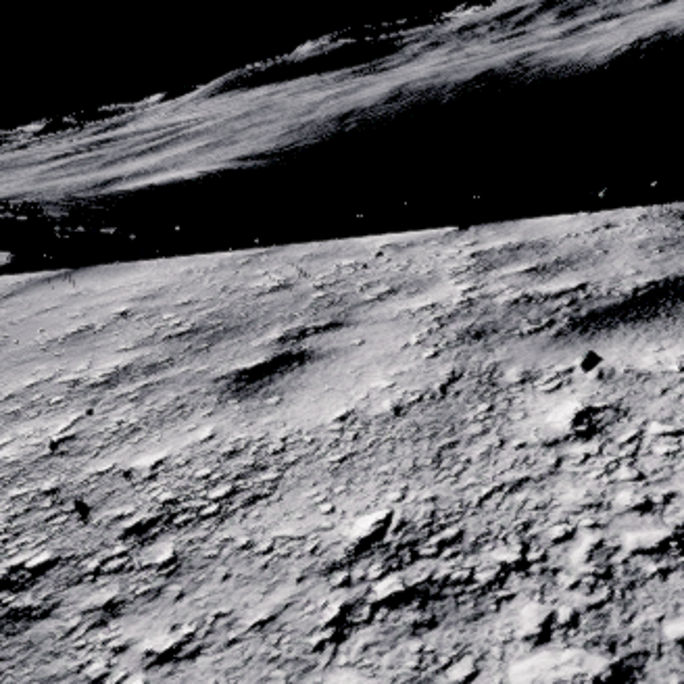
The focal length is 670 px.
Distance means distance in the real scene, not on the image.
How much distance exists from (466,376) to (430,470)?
1.69 ft

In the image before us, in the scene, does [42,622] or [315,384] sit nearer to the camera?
[42,622]

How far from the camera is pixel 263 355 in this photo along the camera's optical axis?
2473mm

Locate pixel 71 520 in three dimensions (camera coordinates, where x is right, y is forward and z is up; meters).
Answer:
(-0.61, 1.55, -0.39)

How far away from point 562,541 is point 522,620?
0.64 ft

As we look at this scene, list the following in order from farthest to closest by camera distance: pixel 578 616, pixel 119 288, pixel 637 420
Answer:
1. pixel 119 288
2. pixel 637 420
3. pixel 578 616

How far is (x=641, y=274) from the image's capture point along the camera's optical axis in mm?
2532

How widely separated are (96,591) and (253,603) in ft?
1.07

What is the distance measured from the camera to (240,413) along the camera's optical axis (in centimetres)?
197

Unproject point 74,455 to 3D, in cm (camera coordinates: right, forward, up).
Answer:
(-75, 191, -31)

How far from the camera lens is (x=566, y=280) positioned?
2649 mm

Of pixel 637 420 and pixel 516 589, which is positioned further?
pixel 637 420

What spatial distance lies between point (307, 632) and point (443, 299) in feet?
6.06

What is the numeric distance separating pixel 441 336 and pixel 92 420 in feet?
3.83

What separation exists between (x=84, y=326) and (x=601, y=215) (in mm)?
2830

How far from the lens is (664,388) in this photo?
1592mm

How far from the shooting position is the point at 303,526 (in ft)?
4.40

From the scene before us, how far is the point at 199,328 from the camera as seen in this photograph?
9.90ft

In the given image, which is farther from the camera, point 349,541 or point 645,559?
point 349,541

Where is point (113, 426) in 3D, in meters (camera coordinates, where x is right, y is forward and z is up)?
(-0.70, 2.07, -0.25)

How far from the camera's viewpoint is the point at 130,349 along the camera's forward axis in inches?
115

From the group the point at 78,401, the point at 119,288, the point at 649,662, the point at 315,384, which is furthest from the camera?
the point at 119,288

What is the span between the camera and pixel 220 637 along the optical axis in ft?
3.58
